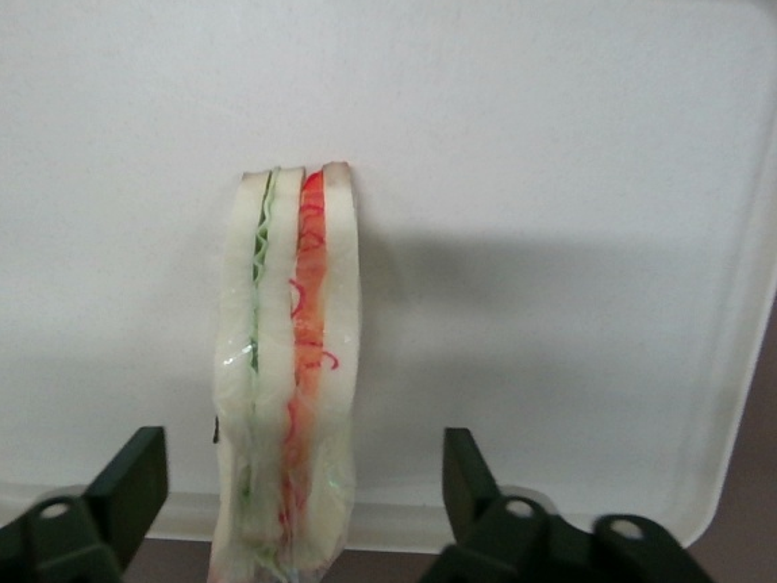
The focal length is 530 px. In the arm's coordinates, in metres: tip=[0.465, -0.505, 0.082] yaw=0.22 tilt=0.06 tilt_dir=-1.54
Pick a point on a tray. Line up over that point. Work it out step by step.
Tray: pixel (561, 142)
Where the gripper would land: (309, 440)
Offset right in the picture ≈ 0.101 m
Offset up in the picture ≈ 0.091 m
Picture right, in the arm's axes = (cos(yaw), sin(yaw)) = (cos(0.22), sin(0.22)) = (0.976, 0.218)
Picture up, in the arm's axes = (-sin(yaw), cos(yaw)) = (-0.218, 0.976)
Move = offset right × picture right + offset up × picture up = 0.101 × (0.976, 0.218) + 0.091 × (-0.218, 0.976) = (0.079, 0.111) m
Target = tip + move = (0.465, -0.505) + (0.079, 0.111) = (0.544, -0.394) m
Length of the move = √(0.079² + 0.111²) = 0.136 m
Lined up to begin with (within 0.02 m)? 0.136 ≥ 0.02, so no
